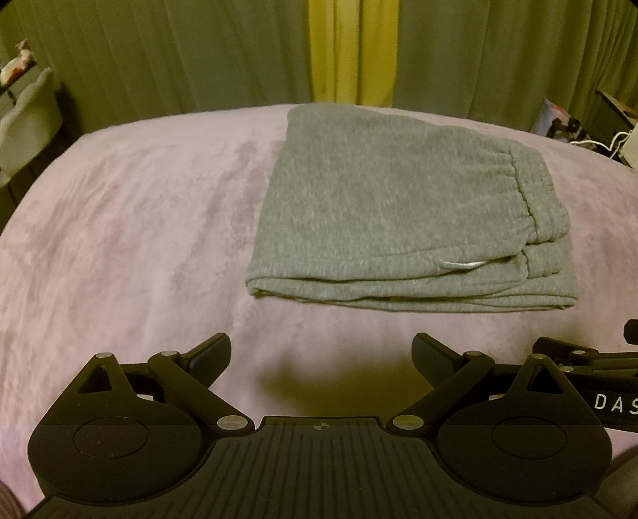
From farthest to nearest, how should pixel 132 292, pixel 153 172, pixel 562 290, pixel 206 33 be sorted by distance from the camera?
pixel 206 33
pixel 153 172
pixel 132 292
pixel 562 290

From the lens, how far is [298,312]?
0.282m

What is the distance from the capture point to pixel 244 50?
3.114 ft

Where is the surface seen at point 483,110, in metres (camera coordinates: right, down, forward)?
(0.720, -0.708, 1.044)

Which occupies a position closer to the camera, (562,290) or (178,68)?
(562,290)

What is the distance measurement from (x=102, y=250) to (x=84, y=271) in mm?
40

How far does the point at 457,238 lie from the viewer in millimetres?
245

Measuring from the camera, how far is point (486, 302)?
258 millimetres

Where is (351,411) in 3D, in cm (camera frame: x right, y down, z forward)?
(2.5, 12.3, 23.4)

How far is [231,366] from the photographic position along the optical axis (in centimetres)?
25.3

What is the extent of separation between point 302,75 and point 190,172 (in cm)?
95.1

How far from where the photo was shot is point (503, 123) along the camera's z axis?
106.8cm

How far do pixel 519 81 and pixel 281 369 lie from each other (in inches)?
55.71

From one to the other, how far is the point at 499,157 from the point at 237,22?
115.0 cm

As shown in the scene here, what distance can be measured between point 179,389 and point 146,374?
0.019 metres

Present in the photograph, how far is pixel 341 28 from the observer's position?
0.843 m

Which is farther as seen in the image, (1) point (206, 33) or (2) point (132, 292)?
(1) point (206, 33)

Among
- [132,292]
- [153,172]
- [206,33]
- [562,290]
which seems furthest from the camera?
[206,33]

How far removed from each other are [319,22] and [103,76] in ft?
3.671

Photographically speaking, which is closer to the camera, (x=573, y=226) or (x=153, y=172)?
(x=573, y=226)

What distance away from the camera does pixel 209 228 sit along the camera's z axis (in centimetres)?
33.0

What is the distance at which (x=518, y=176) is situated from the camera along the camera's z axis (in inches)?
10.74

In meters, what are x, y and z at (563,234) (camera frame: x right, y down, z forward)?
(0.260, -0.037, 0.239)
